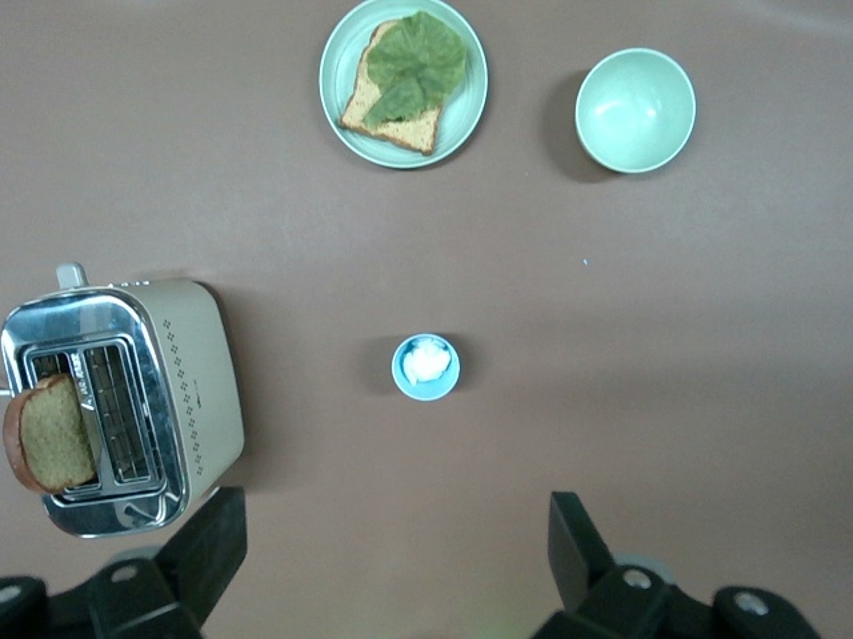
[request] Estimate the pale green bowl at pixel (x=635, y=109)'s real width, not how big it looks in the image. (in centimeters) Roughly is fine. Tell me briefly.
[reply] Best guess: 13cm.
[request] Which is farther from the spot the photo was taken from, the toaster at pixel (x=143, y=352) or the pale green bowl at pixel (x=635, y=109)? Tell me briefly.
[reply] I think the pale green bowl.
